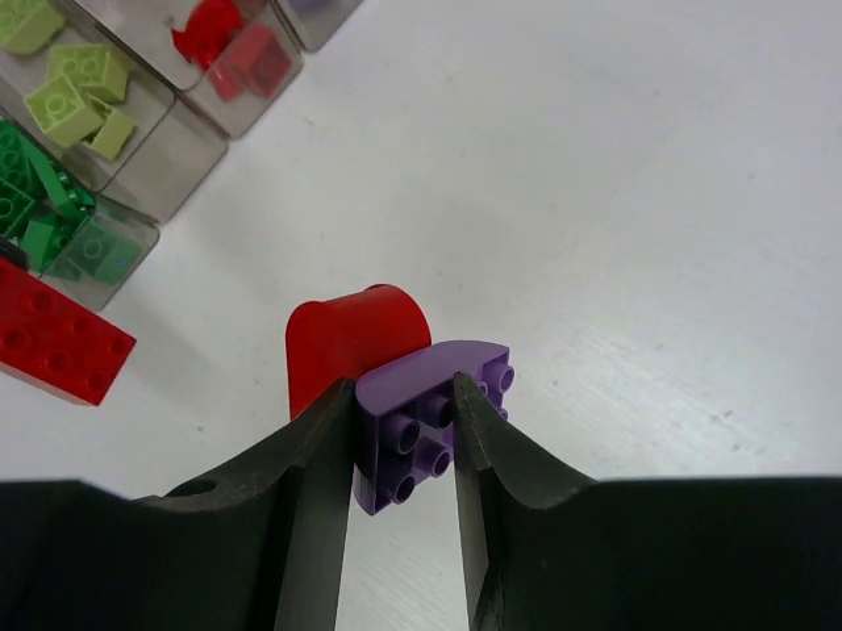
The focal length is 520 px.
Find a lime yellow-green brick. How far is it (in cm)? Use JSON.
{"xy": [66, 117], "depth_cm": 32.4}
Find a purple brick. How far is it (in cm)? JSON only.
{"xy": [404, 397], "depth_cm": 13.6}
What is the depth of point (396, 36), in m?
0.35
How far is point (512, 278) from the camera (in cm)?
31.6
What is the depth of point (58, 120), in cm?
33.1
